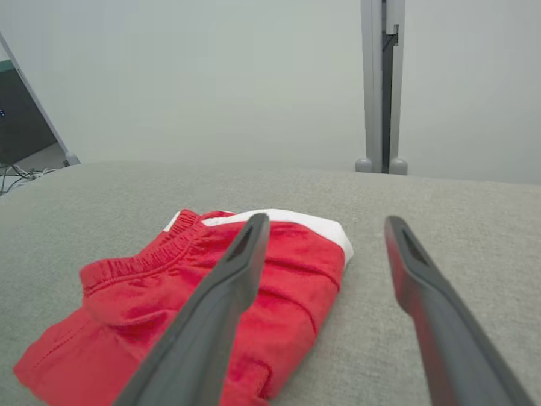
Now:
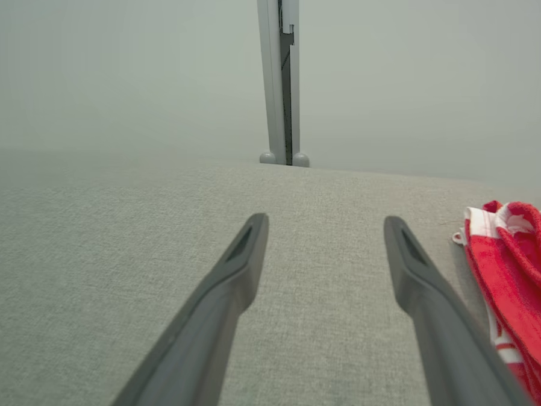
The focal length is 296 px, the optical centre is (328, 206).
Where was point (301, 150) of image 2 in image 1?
[399, 156]
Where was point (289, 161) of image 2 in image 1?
[386, 168]
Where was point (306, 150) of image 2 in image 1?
[405, 155]
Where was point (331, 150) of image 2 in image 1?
[432, 154]
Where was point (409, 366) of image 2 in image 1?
out of view
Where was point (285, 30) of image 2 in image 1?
[389, 31]
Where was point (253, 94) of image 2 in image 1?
[353, 99]
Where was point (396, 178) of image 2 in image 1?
[536, 189]
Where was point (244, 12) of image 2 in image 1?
[348, 17]
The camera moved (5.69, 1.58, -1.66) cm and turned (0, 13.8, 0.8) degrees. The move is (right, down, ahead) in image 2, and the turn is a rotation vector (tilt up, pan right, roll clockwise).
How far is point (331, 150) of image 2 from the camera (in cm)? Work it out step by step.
Same point in image 1: (432, 154)
Lens distortion: small
Corrected for the turn = (432, 154) rotated by (0, -13.8, -0.8) degrees = (356, 156)
Shift in x = 356 − 331 = 25 px
Pixels from centre = 356 − 328 = 28 px
Depth = (focal length × move right − pixels from centre × move ahead) / shift = (296 × 5.69 − 28 × (-1.66)) / 25 = (1684.24 − (-46.48)) / 25 = 1730.72 / 25 = 69.2 cm
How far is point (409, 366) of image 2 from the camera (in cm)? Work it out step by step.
Same point in image 1: out of view, so can't triangulate
Estimated depth ≈ 16.7 cm
